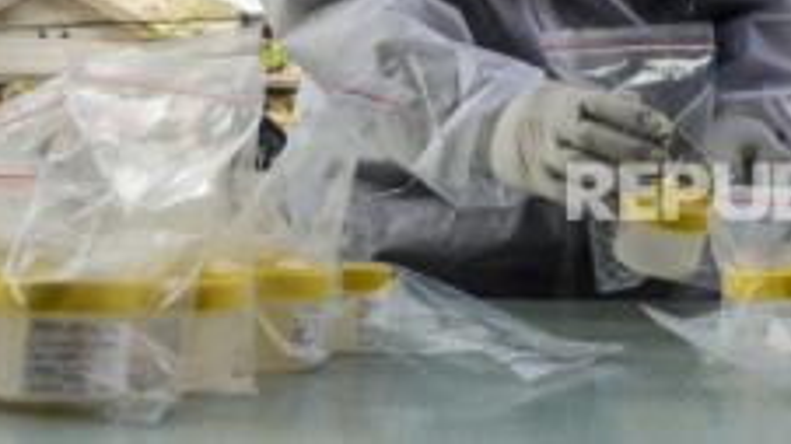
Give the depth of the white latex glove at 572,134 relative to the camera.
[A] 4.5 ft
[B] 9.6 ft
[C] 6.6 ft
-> [A]
